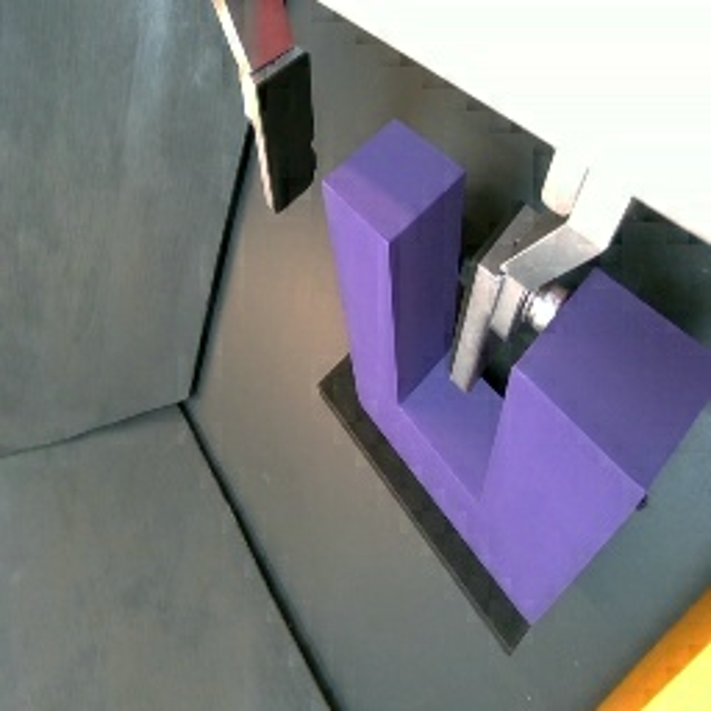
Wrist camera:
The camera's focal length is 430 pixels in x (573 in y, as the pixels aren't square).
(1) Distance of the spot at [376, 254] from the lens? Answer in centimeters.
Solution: Approx. 12.6 centimeters.
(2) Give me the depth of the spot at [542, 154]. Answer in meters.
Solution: Approx. 0.177 meters.
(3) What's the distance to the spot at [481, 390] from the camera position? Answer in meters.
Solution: Approx. 0.167 meters.
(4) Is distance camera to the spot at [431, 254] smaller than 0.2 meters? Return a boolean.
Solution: True
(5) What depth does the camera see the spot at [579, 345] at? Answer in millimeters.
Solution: Approx. 98 millimeters.
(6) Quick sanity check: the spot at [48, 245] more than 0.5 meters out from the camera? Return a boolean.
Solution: False
